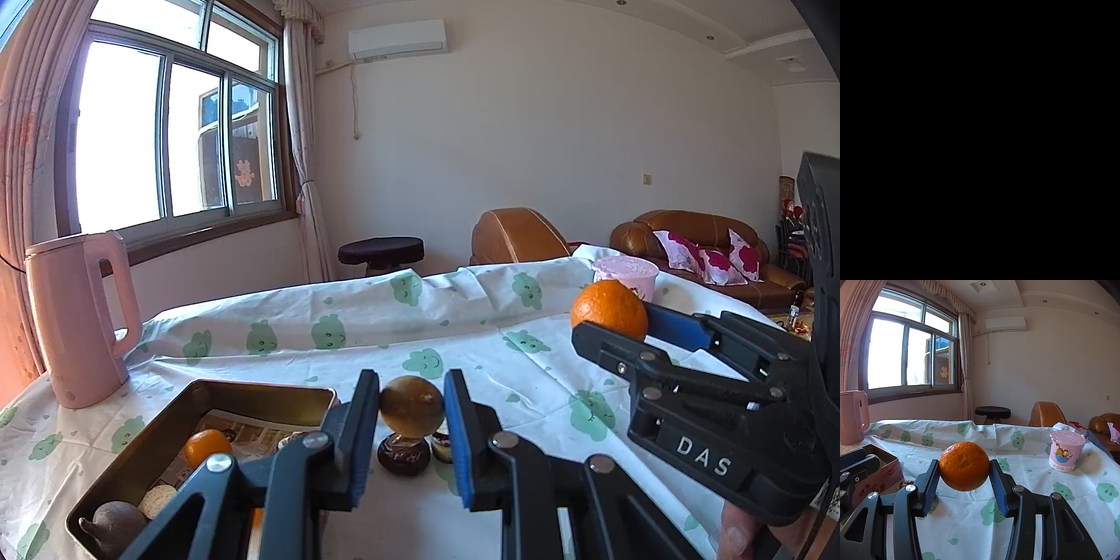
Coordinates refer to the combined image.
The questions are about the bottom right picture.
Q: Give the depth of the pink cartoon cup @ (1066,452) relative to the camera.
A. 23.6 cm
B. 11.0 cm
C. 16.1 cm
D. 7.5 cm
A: A
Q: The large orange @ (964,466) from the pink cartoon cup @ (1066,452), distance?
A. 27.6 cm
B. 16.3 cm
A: A
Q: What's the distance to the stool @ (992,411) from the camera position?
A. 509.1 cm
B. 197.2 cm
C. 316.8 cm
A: B
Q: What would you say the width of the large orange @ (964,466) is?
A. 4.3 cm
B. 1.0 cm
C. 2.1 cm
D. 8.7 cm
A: A
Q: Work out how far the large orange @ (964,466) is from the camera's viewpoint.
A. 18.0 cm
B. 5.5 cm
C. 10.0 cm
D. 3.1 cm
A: C
